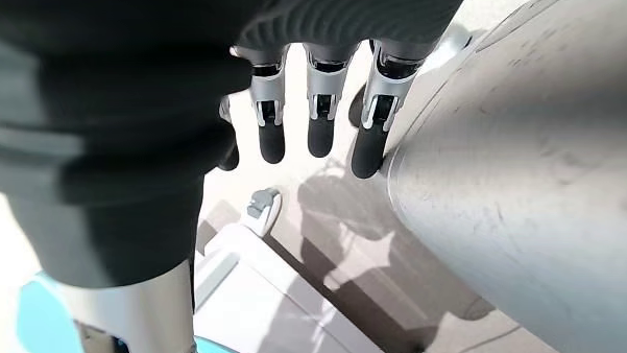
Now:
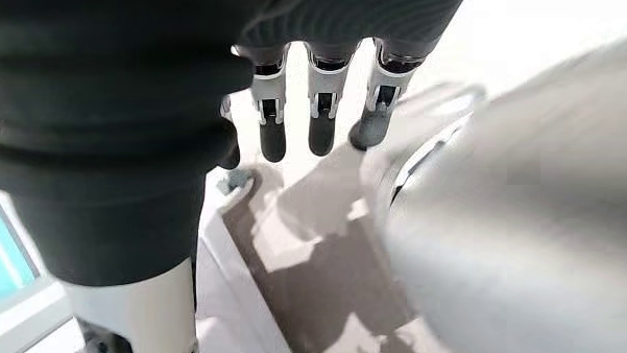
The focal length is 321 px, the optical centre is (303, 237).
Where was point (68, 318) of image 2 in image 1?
out of view
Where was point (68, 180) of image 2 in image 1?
on the gripper
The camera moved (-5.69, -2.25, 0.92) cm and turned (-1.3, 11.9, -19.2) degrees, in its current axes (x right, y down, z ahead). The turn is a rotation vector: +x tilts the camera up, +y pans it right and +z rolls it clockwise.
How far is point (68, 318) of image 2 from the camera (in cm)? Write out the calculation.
Same point in image 1: out of view, so can't triangulate
Estimated depth ≈ 35.7 cm
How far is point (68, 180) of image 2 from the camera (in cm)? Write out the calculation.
Same point in image 1: it moves with the camera, so can't triangulate
Estimated depth ≈ 4.1 cm
